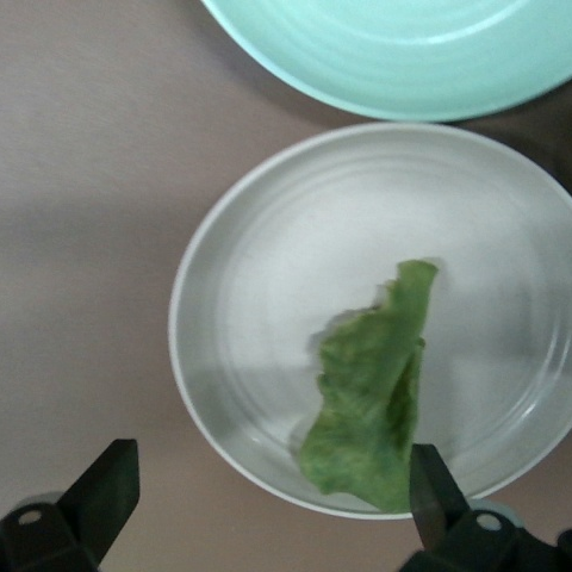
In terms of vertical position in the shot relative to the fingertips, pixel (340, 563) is further down.
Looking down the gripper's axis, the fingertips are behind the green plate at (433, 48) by 3.0 cm.
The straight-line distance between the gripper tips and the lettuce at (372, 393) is 5.6 cm.
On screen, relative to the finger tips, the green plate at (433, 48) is higher.
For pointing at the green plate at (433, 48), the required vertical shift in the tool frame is up.
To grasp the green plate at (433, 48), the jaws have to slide right.
